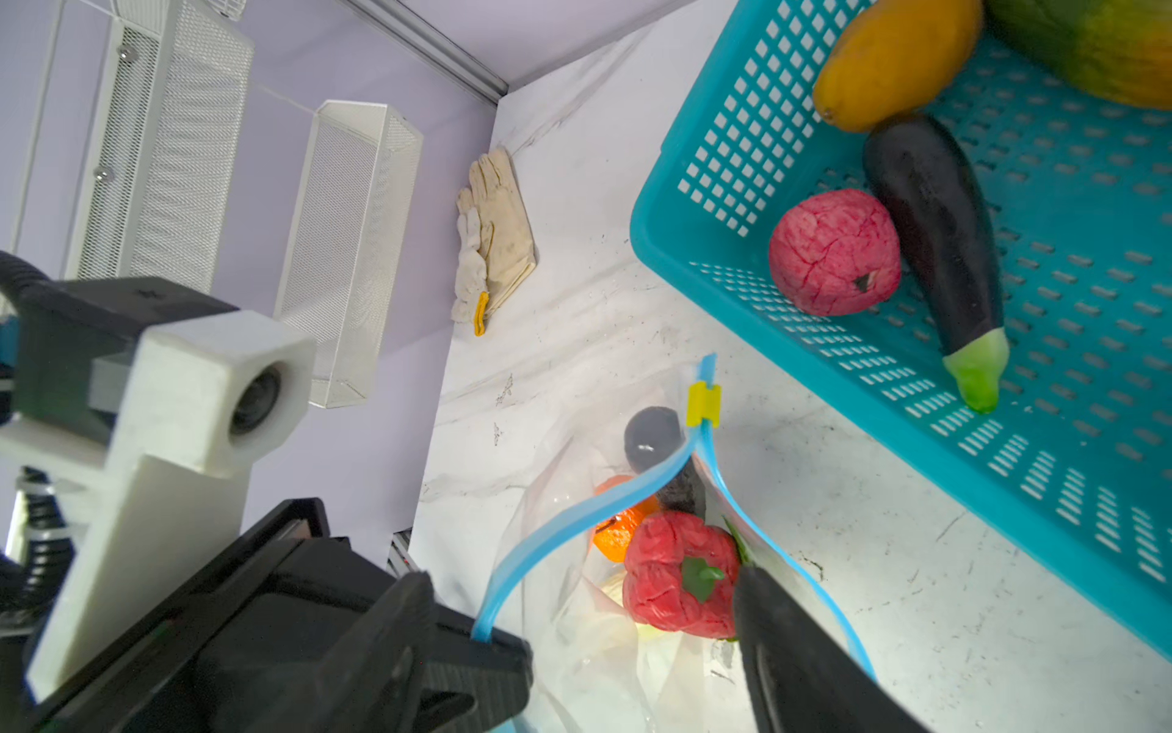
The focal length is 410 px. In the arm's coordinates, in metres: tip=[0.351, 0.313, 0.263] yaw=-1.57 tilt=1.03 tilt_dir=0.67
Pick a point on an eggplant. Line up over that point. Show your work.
Eggplant: pixel (922, 176)
Going straight down, the gripper lands at: (851, 513)
Error right in the image ≈ 0.070 m
Error up in the image ≈ 0.168 m
Image right, in the arm's axes = (cos(yaw), sin(yaw)) = (cos(-1.57), sin(-1.57)) = (0.001, -1.000)
Image up, in the arm's axes = (-sin(yaw), cos(yaw)) = (1.000, 0.001)
Move = error right * image right + error up * image up = 0.070 * (0.001, -1.000) + 0.168 * (1.000, 0.001) = (0.168, -0.070) m
Target = tip + move = (0.351, 0.313) + (0.168, -0.070) = (0.519, 0.243) m
Length of the move = sqrt(0.168^2 + (-0.070)^2) = 0.182 m
Lined up already (within 0.02 m)? 0.182 >= 0.02, so no
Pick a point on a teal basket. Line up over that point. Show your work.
Teal basket: pixel (1059, 466)
Going straight down, the gripper lands at: (851, 513)
Error right in the image ≈ 0.091 m
Error up in the image ≈ 0.025 m
Image right, in the arm's axes = (cos(yaw), sin(yaw)) = (cos(-1.57), sin(-1.57)) = (0.001, -1.000)
Image up, in the arm's axes = (-sin(yaw), cos(yaw)) = (1.000, 0.001)
Move = error right * image right + error up * image up = 0.091 * (0.001, -1.000) + 0.025 * (1.000, 0.001) = (0.025, -0.091) m
Target = tip + move = (0.351, 0.313) + (0.025, -0.091) = (0.376, 0.222) m
Length of the move = sqrt(0.025^2 + (-0.091)^2) = 0.094 m
Lined up already (within 0.02 m)? 0.094 >= 0.02, so no
